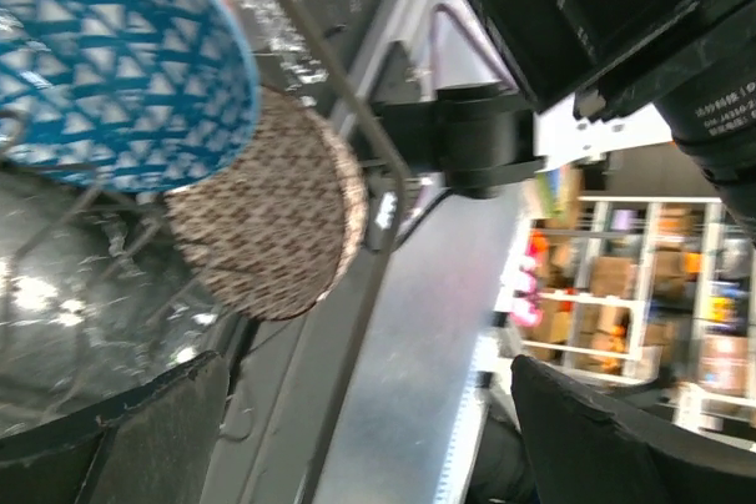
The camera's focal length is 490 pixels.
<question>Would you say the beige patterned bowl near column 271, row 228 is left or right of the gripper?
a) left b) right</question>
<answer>a</answer>
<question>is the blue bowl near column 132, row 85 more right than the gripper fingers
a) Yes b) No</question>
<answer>b</answer>
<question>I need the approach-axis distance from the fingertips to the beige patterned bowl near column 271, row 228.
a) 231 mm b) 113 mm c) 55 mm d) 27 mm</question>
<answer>b</answer>
